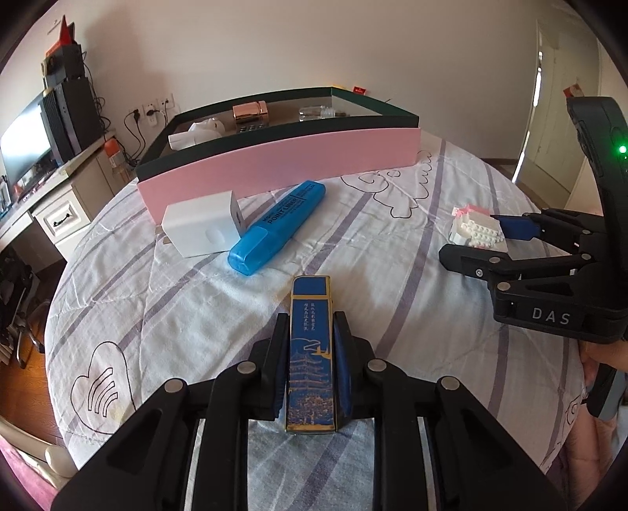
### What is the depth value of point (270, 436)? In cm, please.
The range from the camera to point (270, 436) is 8.0 centimetres.

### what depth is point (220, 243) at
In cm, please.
The camera sees point (220, 243) at a depth of 15.4 centimetres.

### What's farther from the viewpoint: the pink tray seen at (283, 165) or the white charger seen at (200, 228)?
Between the pink tray seen at (283, 165) and the white charger seen at (200, 228), the greater distance from the camera belongs to the pink tray.

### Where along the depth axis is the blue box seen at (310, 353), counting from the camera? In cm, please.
Measured from the camera, the blue box seen at (310, 353) is 9.6 centimetres away.

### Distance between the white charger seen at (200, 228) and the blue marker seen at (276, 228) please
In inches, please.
As the crow flies, the white charger seen at (200, 228) to the blue marker seen at (276, 228) is 1.9 inches.

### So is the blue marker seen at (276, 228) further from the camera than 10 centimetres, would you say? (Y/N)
Y.

